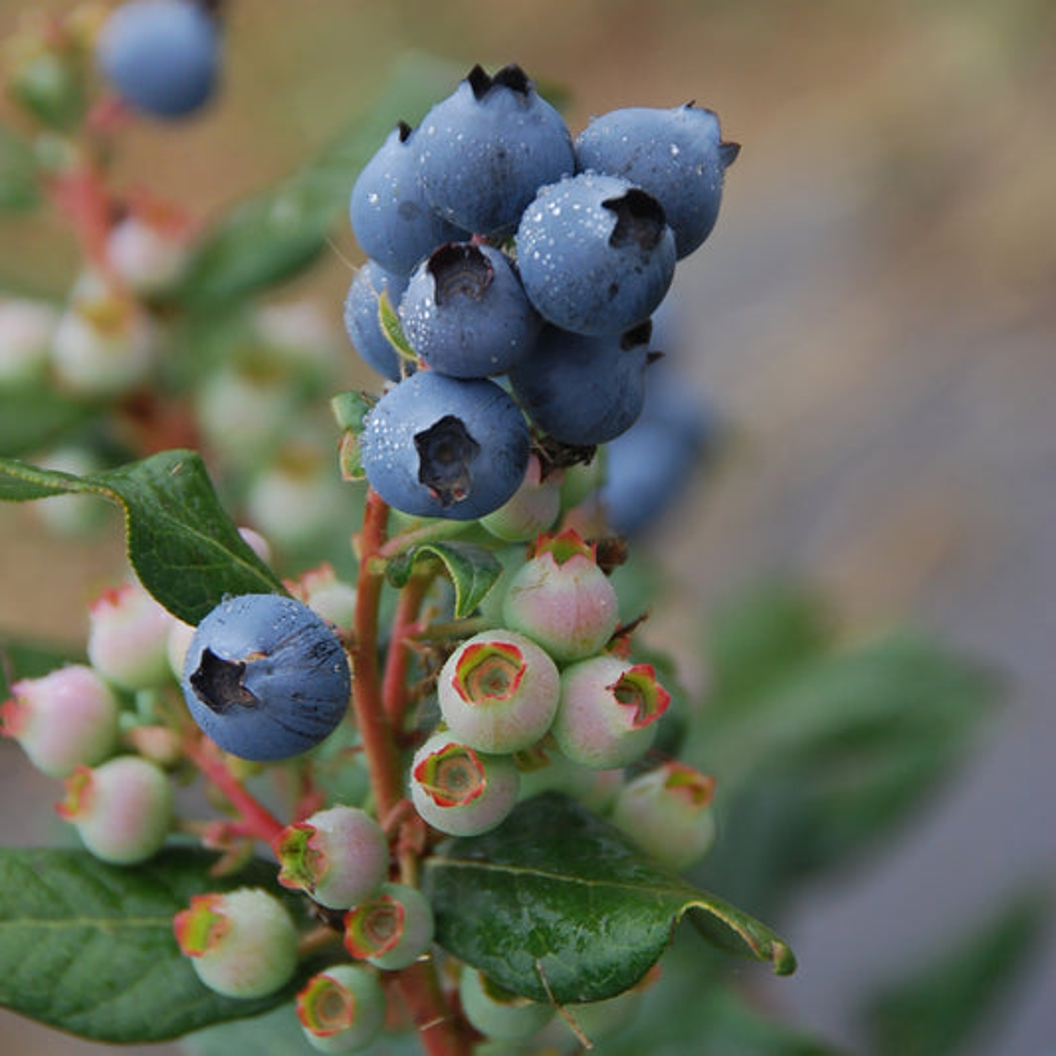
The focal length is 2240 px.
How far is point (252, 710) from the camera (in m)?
0.204
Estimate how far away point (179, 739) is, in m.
0.240
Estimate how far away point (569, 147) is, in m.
0.203
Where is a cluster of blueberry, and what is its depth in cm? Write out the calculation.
Pixel: (516, 280)
Endpoints: (393, 506), (619, 109)
Apparent size = sqrt((619 - 393)^2 + (506 - 109)^2) = 457 px
Actual size: about 4.1 cm
Distance = focal length * actual size / apparent size = 2240 * 4.1 / 457 = 20.1 cm
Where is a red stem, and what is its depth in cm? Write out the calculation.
Pixel: (234, 791)
Endpoints: (191, 738), (272, 839)
Apparent size = sqrt((272 - 191)^2 + (839 - 738)^2) = 129 px
Actual size: about 1.4 cm
Distance = focal length * actual size / apparent size = 2240 * 1.4 / 129 = 24.3 cm
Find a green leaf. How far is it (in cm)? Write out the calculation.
Pixel: (571, 908)
Endpoints: (424, 880), (789, 951)
Apparent size = sqrt((789 - 424)^2 + (951 - 880)^2) = 372 px
Actual size: about 3.7 cm
Distance = focal length * actual size / apparent size = 2240 * 3.7 / 372 = 22.3 cm
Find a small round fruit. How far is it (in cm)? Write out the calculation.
Pixel: (266, 676)
Endpoints: (205, 619), (325, 736)
Apparent size = sqrt((325 - 205)^2 + (736 - 619)^2) = 168 px
Actual size: about 1.5 cm
Distance = focal length * actual size / apparent size = 2240 * 1.5 / 168 = 20.0 cm
